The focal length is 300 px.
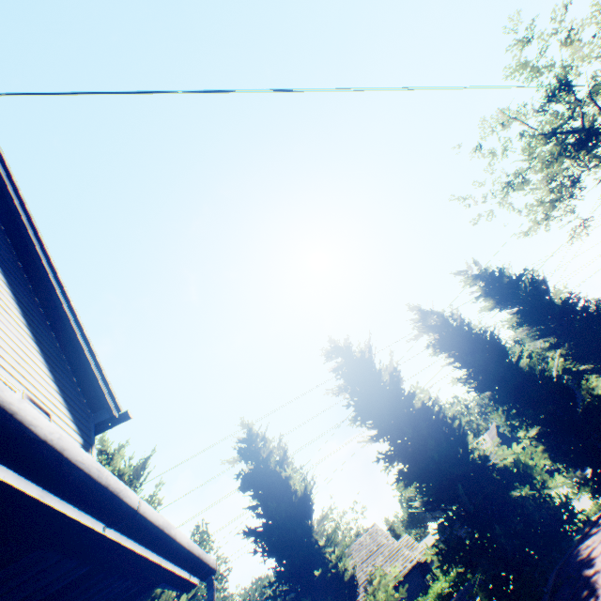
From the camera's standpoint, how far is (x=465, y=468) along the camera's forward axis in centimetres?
1086

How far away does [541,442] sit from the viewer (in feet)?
42.0

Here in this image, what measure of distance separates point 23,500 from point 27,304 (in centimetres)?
519

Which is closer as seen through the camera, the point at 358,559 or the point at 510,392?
the point at 510,392

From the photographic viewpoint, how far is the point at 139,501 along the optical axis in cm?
248

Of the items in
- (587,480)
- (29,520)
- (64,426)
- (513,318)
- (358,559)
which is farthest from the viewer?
(358,559)

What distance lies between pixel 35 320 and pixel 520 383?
1638 cm

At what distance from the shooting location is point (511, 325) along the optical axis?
1708cm

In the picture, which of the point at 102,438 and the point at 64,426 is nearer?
the point at 64,426

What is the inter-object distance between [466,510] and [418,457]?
2.02 meters

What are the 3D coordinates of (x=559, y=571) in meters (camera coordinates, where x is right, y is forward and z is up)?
(5.49, 6.38, -5.75)

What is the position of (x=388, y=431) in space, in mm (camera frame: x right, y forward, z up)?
(3561, 12188, -5313)

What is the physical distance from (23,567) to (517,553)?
36.8ft

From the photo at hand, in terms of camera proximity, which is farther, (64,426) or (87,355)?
(87,355)

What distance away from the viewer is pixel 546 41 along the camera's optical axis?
936 inches

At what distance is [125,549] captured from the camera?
2631 mm

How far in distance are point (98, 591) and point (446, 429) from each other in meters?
11.4

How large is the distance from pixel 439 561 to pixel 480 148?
29.4 meters

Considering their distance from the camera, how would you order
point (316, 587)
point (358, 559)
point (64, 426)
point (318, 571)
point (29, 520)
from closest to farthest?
point (29, 520) → point (64, 426) → point (318, 571) → point (316, 587) → point (358, 559)

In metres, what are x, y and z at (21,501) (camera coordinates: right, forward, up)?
(-1.63, 1.75, -1.17)

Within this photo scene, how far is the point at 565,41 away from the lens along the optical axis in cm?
2164

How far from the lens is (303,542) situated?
9016 millimetres

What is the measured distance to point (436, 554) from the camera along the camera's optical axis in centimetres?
930
